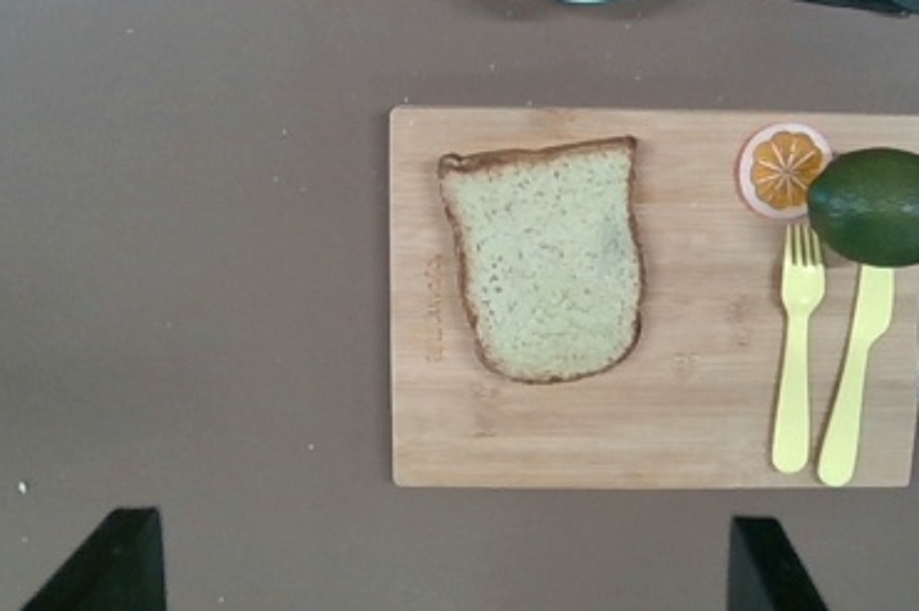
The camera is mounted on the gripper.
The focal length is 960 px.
Getting the orange slice @ (786, 157) to the speckled light-brown bread slice @ (542, 219) means moving it which way on screen, right or left?
Answer: left
vertically in the picture, does the wooden cutting board @ (674, 418) go down or up to reach the speckled light-brown bread slice @ (542, 219)?
Answer: up
camera frame: the location of the wooden cutting board @ (674, 418) relative to the orange slice @ (786, 157), as left/right, up/down, forward/back distances? In cm, please.
Answer: 6.1 left; 16.2 down; 3.2 forward
From this view, does the speckled light-brown bread slice @ (542, 219) appear wider than 14 centimeters?
Answer: no
